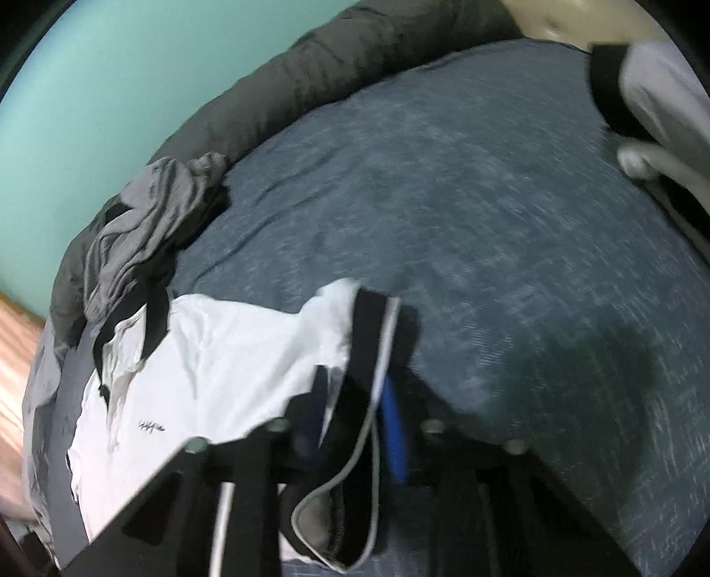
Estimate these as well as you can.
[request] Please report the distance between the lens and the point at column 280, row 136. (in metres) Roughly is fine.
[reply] 0.43 metres
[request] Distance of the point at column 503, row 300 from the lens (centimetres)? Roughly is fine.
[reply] 11 centimetres
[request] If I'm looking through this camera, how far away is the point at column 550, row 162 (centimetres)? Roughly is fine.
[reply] 14 centimetres
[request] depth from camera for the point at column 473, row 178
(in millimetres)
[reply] 163 millimetres
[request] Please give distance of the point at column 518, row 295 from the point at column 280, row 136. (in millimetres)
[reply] 490 millimetres
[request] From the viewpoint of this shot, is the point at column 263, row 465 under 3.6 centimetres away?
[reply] nope
